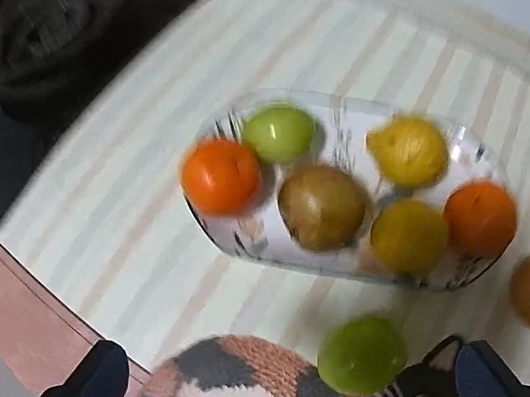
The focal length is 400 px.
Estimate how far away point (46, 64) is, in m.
0.388
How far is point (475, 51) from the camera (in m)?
0.412
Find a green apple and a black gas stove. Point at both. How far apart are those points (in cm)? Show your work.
Green apple: pixel (281, 131), depth ≈ 30.4 cm
Black gas stove: pixel (2, 66), depth ≈ 38.7 cm
Gap in the image plane ≈ 38.7 cm
Depth gap = 38.7 − 30.4 = 8.3 cm
Distance = √(gap in the image plane² + depth gap²) = √(38.7² + 8.3²) = 39.6 cm
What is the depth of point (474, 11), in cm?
37.9
